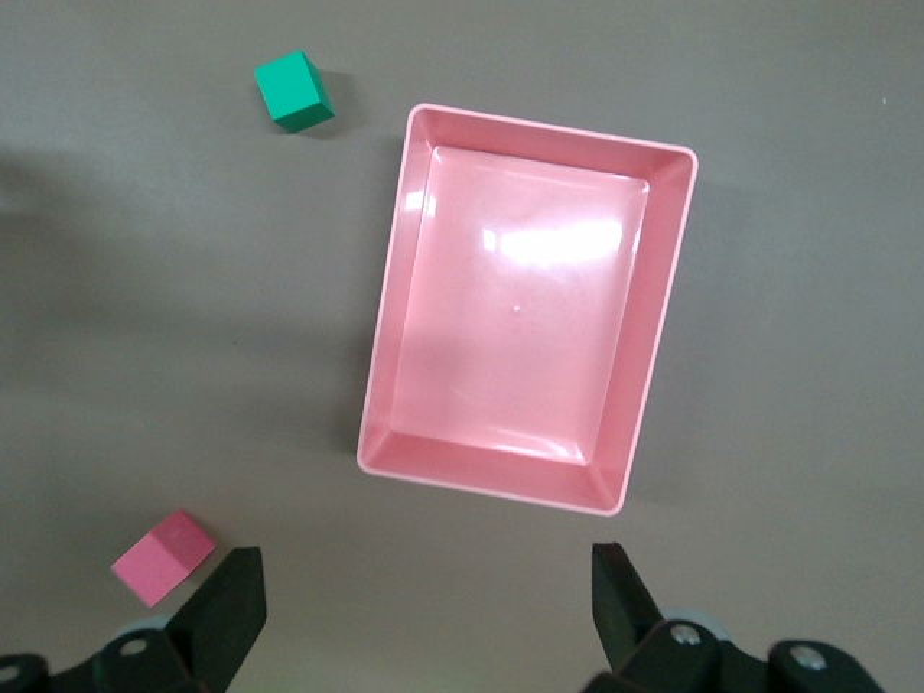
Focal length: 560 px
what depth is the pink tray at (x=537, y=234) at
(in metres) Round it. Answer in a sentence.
The z-distance from the camera to the pink tray at (x=537, y=234) is 0.56 metres.
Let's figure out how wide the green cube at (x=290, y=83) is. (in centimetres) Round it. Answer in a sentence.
The width across the green cube at (x=290, y=83) works out to 5 centimetres.
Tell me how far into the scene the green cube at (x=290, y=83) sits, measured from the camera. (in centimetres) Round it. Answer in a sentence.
Seen from the camera, the green cube at (x=290, y=83) lies at a depth of 50 centimetres.
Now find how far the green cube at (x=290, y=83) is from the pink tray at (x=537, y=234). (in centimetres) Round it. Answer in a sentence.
The Euclidean distance from the pink tray at (x=537, y=234) to the green cube at (x=290, y=83) measures 27 centimetres.
